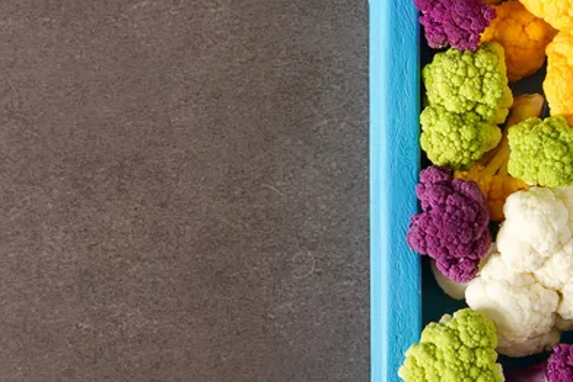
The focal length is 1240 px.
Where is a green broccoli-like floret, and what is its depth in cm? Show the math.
Pixel: (470, 82)
Edge pixels: (423, 70), (512, 95)
Apparent size = sqrt((512 - 423)**2 + (95 - 70)**2) = 92 px
Real size ~ 4.0 cm
Depth = focal length * real size / apparent size = 1240 * 4.0 / 92 = 53.9 cm
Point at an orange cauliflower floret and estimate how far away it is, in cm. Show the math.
Pixel: (519, 38)
Edge pixels: (505, 2), (532, 73)
Apparent size = sqrt((532 - 505)**2 + (73 - 2)**2) = 76 px
Real size ~ 3.4 cm
Depth = focal length * real size / apparent size = 1240 * 3.4 / 76 = 55.5 cm
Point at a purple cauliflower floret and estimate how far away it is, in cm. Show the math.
Pixel: (451, 223)
Edge pixels: (436, 166), (465, 282)
Apparent size = sqrt((465 - 436)**2 + (282 - 166)**2) = 120 px
Real size ~ 5.1 cm
Depth = focal length * real size / apparent size = 1240 * 5.1 / 120 = 52.7 cm
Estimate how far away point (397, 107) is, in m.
0.545
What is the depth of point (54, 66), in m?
0.609
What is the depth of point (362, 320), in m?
0.608
